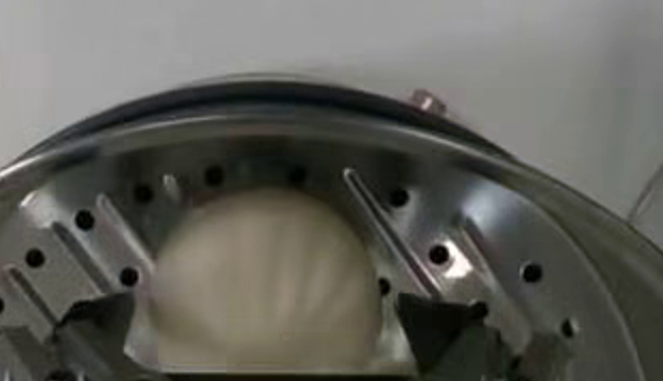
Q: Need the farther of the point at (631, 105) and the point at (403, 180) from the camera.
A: Probably the point at (631, 105).
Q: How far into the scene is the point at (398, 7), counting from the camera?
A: The camera is 37.9 cm from the point at (398, 7).
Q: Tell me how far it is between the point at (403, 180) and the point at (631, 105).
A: Just about 21.7 cm.
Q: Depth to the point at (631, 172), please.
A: 41.1 cm, roughly.
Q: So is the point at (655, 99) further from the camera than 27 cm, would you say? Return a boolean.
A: true
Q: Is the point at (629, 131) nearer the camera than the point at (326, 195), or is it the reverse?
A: That would be the point at (326, 195).
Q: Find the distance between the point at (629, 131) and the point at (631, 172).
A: 2.3 cm or so.
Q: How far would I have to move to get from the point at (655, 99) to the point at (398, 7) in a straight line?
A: My estimate is 14.9 cm.
